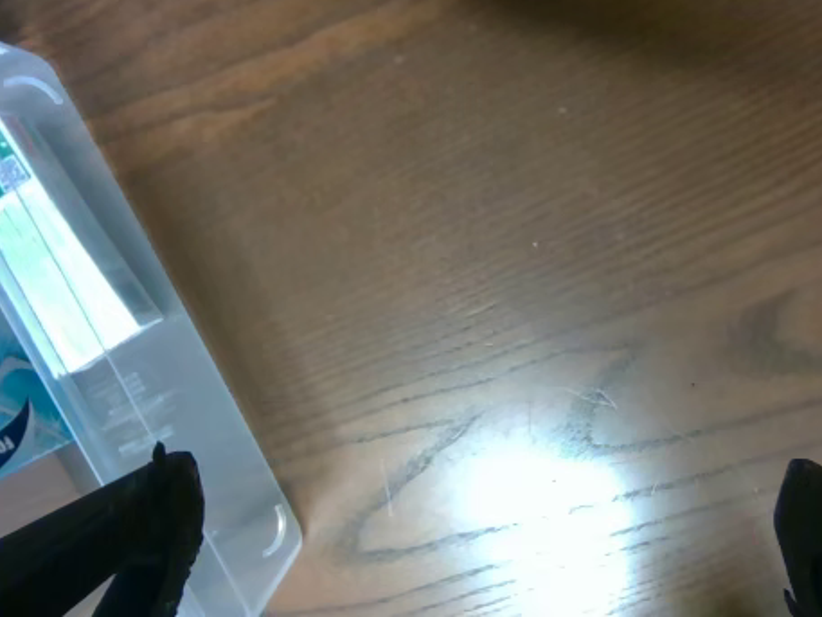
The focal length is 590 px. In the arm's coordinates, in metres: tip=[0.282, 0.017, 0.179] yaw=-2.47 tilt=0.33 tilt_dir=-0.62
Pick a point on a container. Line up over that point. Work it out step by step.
Container: pixel (22, 186)
Where the gripper would land: (527, 320)
Gap right in the image ≈ -0.234 m
Gap up in the image ≈ 0.064 m
Image right, in the arm's axes = (cos(yaw), sin(yaw)) = (cos(-2.47), sin(-2.47)) = (-0.783, -0.622)
Image up, in the arm's axes = (-sin(yaw), cos(yaw)) = (0.622, -0.783)
Move = gap right * image right + gap up * image up = -0.234 * (-0.783, -0.622) + 0.064 * (0.622, -0.783) = (0.223, 0.095) m
Target = tip + move = (0.282, 0.017) + (0.223, 0.095) = (0.505, 0.112) m
Length of the move = sqrt(0.223^2 + 0.095^2) = 0.242 m
Lined up to begin with (within 0.02 m)? 0.242 >= 0.02, so no
